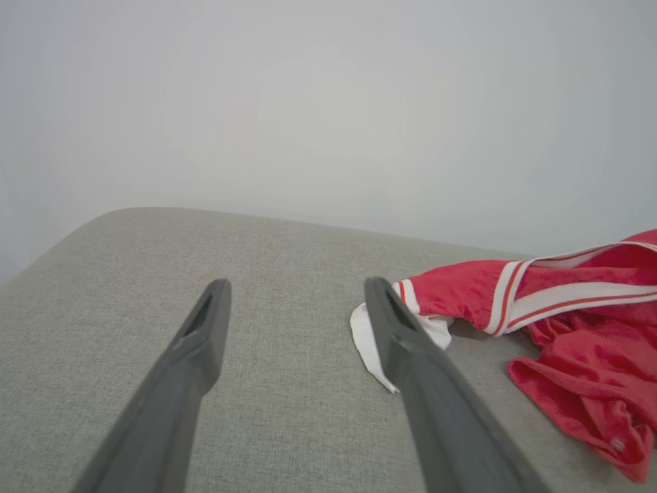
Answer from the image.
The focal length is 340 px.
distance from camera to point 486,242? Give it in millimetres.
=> roughly 704 mm
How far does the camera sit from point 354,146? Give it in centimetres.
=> roughly 58.5 cm
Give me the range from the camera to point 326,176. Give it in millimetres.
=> roughly 606 mm
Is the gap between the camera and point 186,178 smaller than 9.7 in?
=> no
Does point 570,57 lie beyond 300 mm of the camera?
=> yes
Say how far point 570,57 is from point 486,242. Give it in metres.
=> roughly 0.341 m
